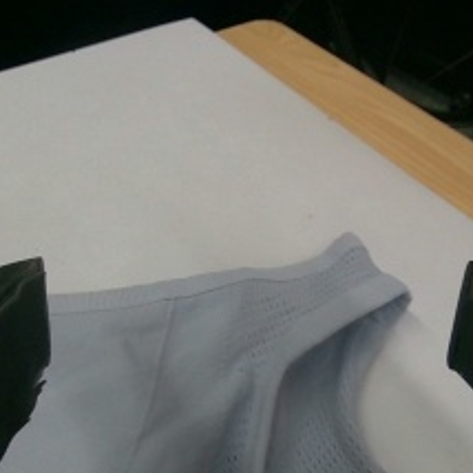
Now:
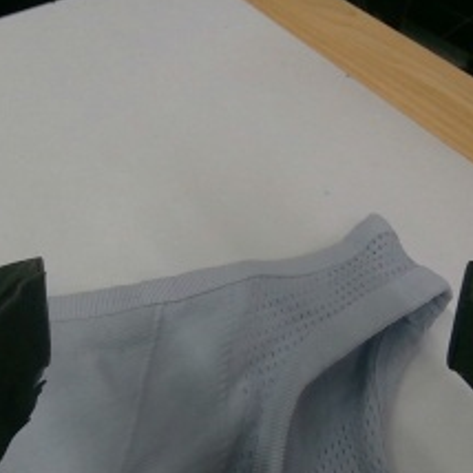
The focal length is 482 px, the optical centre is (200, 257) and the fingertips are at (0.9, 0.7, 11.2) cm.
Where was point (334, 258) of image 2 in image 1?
[315, 267]
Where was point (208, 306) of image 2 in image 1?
[212, 301]
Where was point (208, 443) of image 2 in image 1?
[212, 407]
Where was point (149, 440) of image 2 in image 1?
[164, 404]
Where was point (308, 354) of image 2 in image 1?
[292, 341]
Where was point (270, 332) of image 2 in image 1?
[262, 323]
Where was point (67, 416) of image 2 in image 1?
[96, 385]
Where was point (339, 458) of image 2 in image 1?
[318, 428]
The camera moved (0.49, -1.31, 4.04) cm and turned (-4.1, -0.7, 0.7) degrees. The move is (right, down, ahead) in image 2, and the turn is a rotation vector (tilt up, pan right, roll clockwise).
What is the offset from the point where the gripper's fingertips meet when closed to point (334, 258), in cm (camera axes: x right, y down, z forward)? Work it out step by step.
Match in image 1: (315, 267)
Lens distortion: small
Without the rotation = (315, 267) rotated by (4.1, 0.7, -0.7) degrees = (321, 231)
Shift in y = 231 − 258 = -27 px
Pixels from centre = 231 − 257 = -26 px
Depth = (focal length × move down − pixels from centre × move ahead) ÷ shift = (482 × (-1.31) − (-26) × 4.04) ÷ (-27) = (-631.42 − (-105.04)) ÷ (-27) = -526.38 ÷ (-27) = 19.5 cm
Right of the camera = (x − centre x) × depth ÷ focal length = (334 − 200) × 19.5 ÷ 482 = 5.4 cm
Down from the camera = (y − centre y) × depth ÷ focal length = (258 − 257) × 19.5 ÷ 482 = 0.0 cm
Offset = (right, down, depth) − fingertips = (5.4, 0.0, 19.5) − (0.9, 0.7, 11.2) = (4.5, -0.7, 8.3) cm
Between the fingers? no
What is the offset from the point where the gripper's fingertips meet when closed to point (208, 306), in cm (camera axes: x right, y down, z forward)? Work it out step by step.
Match in image 1: (212, 301)
Lens distortion: small
Without the rotation = (212, 301) rotated by (4.1, 0.7, -0.7) degrees = (218, 266)
Shift in y = 266 − 306 = -40 px
Pixels from centre = 266 − 257 = 9 px
Depth = (focal length × move down − pixels from centre × move ahead) ÷ shift = (482 × (-1.31) − 9 × 4.04) ÷ (-40) = (-631.42 − 36.36) ÷ (-40) = -667.78 ÷ (-40) = 16.7 cm
Right of the camera = (x − centre x) × depth ÷ focal length = (208 − 200) × 16.7 ÷ 482 = 0.3 cm
Down from the camera = (y − centre y) × depth ÷ focal length = (306 − 257) × 16.7 ÷ 482 = 1.7 cm
Offset = (right, down, depth) − fingertips = (0.3, 1.7, 16.7) − (0.9, 0.7, 11.2) = (-0.6, 1.0, 5.5) cm
Between the fingers? no
